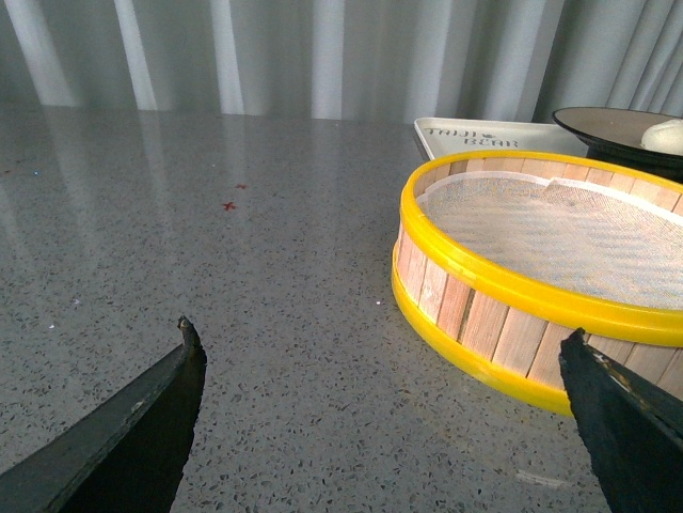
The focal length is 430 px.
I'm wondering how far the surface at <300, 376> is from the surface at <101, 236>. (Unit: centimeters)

about 22.4 centimeters

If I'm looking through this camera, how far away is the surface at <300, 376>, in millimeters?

about 227 millimeters

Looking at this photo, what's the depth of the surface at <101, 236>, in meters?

about 0.344 meters

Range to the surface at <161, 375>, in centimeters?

about 8.2 centimeters

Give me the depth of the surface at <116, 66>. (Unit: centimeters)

about 67.1 centimeters

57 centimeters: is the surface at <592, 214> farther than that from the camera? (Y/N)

N

